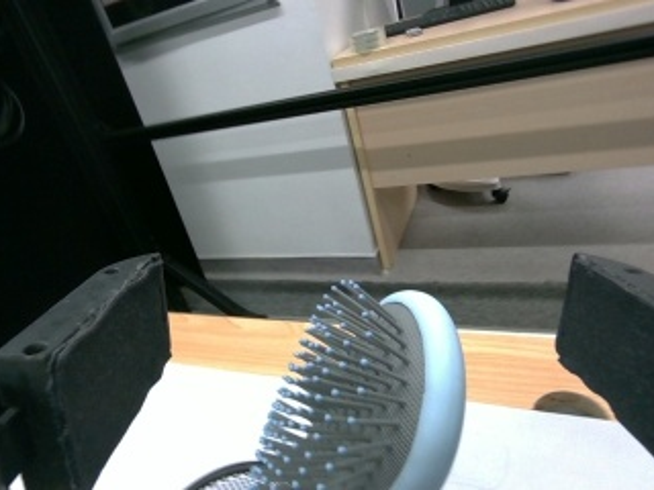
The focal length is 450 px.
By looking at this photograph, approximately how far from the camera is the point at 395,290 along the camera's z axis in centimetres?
150.3

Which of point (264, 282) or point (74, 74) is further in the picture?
point (264, 282)

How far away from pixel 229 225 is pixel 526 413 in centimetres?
148.2

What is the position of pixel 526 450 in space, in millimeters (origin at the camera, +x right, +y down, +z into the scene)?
(131, 135, 291)

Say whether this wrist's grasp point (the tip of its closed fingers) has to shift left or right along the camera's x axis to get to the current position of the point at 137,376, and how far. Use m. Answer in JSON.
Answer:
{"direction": "left", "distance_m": 0.043}

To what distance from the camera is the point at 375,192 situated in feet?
4.83

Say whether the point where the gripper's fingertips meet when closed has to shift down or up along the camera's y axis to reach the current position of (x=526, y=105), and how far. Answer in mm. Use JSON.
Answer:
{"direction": "up", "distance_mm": 372}

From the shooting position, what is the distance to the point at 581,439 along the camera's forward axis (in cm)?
28.8

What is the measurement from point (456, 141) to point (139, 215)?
100.6 cm

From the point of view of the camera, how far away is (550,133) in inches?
46.61

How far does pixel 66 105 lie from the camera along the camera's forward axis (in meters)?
1.23

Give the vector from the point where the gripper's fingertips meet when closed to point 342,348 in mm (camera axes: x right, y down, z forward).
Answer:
(-3, 24, 17)

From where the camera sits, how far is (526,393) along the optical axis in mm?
351

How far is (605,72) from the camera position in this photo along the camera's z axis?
1.06 meters

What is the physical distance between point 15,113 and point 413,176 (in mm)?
1181

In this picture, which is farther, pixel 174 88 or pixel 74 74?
pixel 174 88

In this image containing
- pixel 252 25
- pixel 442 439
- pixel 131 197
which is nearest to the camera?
pixel 442 439

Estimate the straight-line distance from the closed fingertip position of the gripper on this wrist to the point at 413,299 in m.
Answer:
0.03

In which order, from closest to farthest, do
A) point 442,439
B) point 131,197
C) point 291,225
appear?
1. point 442,439
2. point 131,197
3. point 291,225

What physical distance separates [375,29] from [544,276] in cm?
88.9

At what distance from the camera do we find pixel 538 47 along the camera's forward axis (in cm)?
101.8

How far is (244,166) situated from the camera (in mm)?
1524

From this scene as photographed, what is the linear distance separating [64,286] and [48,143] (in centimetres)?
44.4

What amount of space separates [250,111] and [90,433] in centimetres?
106.8

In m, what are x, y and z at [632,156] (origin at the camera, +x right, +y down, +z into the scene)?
(0.790, -0.230, 1.149)

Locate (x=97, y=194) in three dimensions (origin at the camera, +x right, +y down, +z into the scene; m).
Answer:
(-0.711, -0.155, 1.361)
